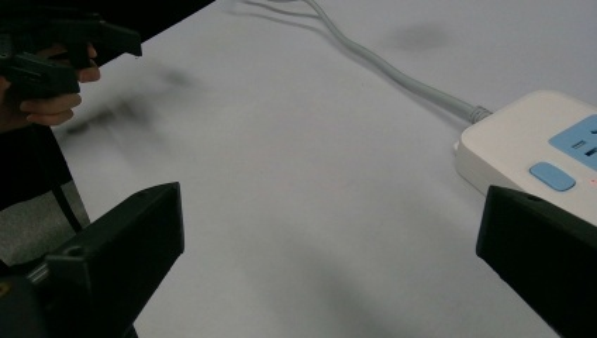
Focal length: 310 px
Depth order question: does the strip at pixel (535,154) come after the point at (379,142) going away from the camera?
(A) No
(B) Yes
A
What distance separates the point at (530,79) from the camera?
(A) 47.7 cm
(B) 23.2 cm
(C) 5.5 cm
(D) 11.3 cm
B
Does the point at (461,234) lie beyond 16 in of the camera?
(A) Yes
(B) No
B
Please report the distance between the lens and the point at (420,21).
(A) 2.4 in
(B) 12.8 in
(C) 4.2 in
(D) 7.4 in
B
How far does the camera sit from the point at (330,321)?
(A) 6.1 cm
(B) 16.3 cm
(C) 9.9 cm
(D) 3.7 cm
B
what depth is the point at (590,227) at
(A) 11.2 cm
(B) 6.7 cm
B
